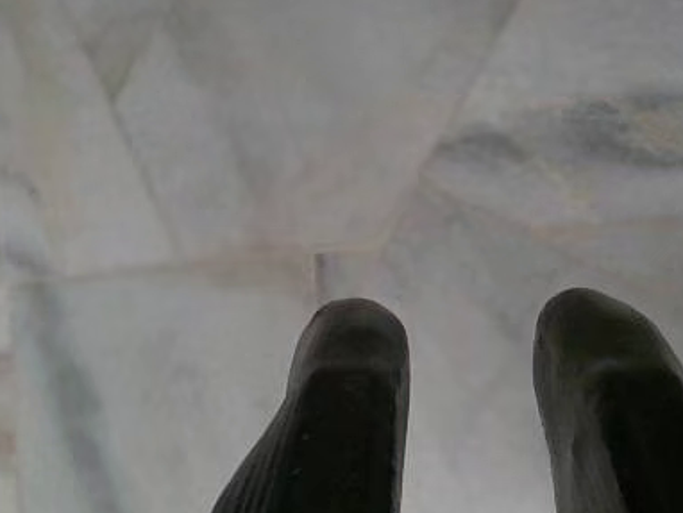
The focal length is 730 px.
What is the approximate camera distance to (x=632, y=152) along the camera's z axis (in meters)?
0.630

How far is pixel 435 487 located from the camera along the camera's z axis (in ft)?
2.110

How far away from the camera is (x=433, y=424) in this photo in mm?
651

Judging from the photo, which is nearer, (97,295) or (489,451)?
(489,451)

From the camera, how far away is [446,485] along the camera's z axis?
0.640 meters

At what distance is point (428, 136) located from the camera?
0.685 m

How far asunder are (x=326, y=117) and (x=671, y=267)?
13.81 inches

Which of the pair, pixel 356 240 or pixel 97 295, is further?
pixel 97 295

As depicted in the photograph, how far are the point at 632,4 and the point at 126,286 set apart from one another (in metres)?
0.559

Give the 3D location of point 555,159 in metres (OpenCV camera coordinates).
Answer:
(0.193, -0.087, 0.649)

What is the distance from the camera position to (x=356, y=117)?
709 millimetres

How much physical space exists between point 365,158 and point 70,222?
0.324 m

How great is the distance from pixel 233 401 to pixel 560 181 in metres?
0.373

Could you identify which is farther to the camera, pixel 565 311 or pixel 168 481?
pixel 168 481

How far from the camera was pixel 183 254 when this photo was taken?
0.749 m

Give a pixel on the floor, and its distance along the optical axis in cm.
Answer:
(292, 81), 73.7 cm

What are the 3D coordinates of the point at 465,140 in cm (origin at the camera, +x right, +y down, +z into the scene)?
(11.5, -10.7, 67.4)

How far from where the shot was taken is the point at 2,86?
85.3cm
